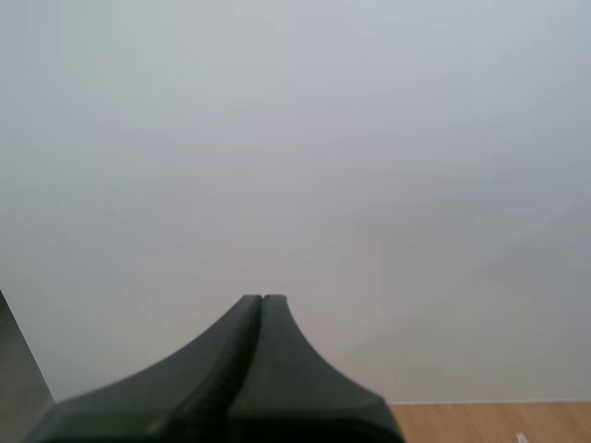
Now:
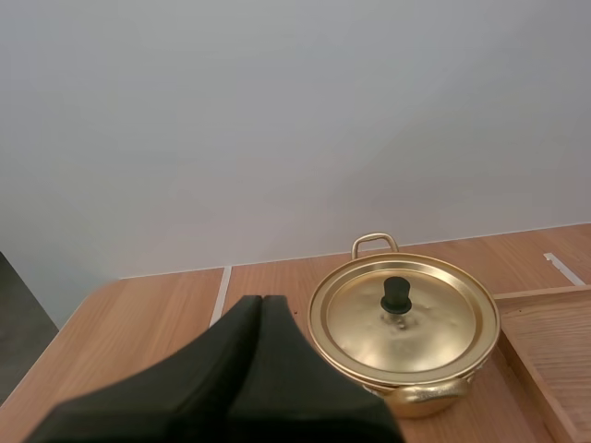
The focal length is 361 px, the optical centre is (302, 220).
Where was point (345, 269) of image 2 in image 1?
out of view
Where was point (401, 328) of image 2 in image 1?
out of view
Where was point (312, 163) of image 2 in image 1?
[320, 338]
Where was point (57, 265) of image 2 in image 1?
[83, 394]
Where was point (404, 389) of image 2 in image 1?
out of view
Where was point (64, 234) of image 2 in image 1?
[95, 371]
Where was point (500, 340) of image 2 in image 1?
out of view
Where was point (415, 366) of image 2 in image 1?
out of view
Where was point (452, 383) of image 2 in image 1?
out of view
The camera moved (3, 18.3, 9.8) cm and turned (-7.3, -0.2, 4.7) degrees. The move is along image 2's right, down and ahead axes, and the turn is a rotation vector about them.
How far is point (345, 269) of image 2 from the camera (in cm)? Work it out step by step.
Same point in image 1: out of view, so can't triangulate
Depth by eye ~ 39.7 cm
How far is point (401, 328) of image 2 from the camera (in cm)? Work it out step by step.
Same point in image 1: out of view, so can't triangulate
Depth by eye ~ 31.1 cm
